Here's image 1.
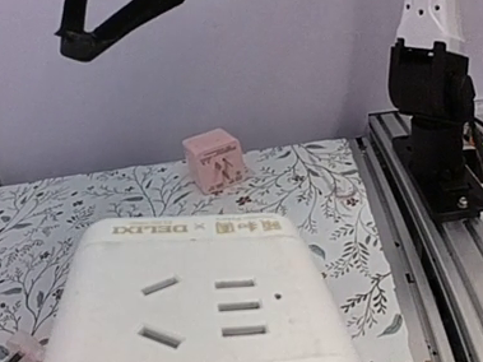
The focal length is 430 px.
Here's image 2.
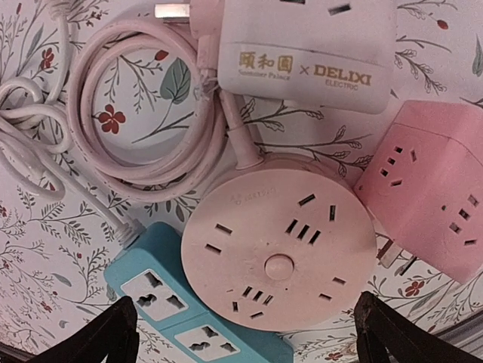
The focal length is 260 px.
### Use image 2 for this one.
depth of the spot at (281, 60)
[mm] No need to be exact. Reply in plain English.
The range from the camera to the spot at (281, 60) is 67 mm.

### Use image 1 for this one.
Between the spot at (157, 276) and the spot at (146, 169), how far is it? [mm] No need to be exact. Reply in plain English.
The vector from the spot at (146, 169) to the spot at (157, 276) has a length of 590 mm.

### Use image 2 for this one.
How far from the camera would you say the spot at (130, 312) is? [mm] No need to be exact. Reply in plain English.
Measured from the camera, the spot at (130, 312) is 88 mm away.

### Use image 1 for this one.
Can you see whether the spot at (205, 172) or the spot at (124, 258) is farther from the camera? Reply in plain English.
Between the spot at (205, 172) and the spot at (124, 258), the one lying at greater depth is the spot at (205, 172).

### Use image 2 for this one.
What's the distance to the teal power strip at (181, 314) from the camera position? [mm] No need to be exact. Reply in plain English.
The teal power strip at (181, 314) sits 139 mm from the camera.

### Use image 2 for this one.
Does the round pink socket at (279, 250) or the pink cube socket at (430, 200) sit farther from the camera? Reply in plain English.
Seen from the camera, of the round pink socket at (279, 250) and the pink cube socket at (430, 200) the further one is the round pink socket.

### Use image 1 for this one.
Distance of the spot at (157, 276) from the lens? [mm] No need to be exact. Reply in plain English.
The z-distance from the camera to the spot at (157, 276) is 82 mm.

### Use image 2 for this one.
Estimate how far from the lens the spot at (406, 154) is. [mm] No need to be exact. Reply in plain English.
The spot at (406, 154) has a depth from the camera of 95 mm.

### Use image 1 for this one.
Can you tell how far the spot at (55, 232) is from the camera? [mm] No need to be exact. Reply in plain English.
In camera coordinates, the spot at (55, 232) has a depth of 527 mm.

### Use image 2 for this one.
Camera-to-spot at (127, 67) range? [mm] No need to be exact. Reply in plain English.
The range from the camera to the spot at (127, 67) is 128 mm.

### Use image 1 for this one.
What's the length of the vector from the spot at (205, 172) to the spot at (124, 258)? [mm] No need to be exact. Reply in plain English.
The straight-line distance between the spot at (205, 172) and the spot at (124, 258) is 450 mm.

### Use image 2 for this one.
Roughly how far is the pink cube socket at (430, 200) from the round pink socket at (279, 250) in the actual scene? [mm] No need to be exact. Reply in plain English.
The distance separating the pink cube socket at (430, 200) and the round pink socket at (279, 250) is roughly 71 mm.

